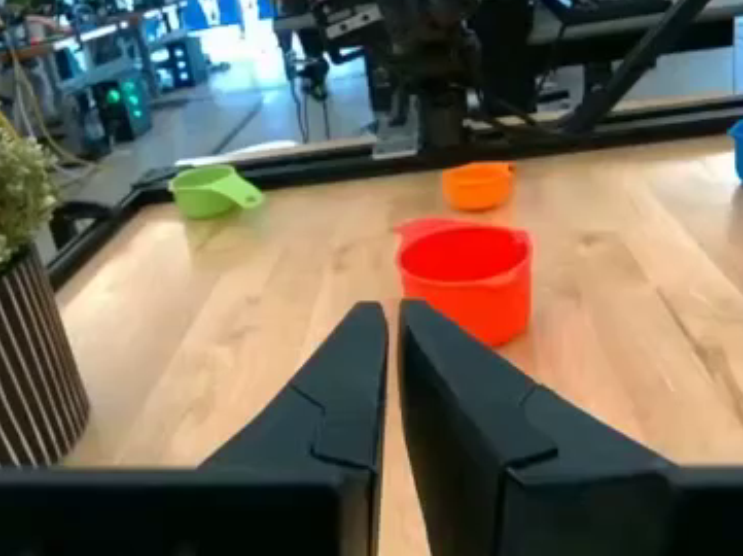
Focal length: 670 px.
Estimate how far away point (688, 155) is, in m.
0.642
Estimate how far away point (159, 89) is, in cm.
482.7
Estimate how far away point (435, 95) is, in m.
0.726
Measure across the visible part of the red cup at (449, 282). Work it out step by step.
Physical size ≈ 7.8 cm
Opposite edges: (402, 281), (530, 285)
Size in the image = √((530 - 402)² + (285 - 281)²) = 128 px
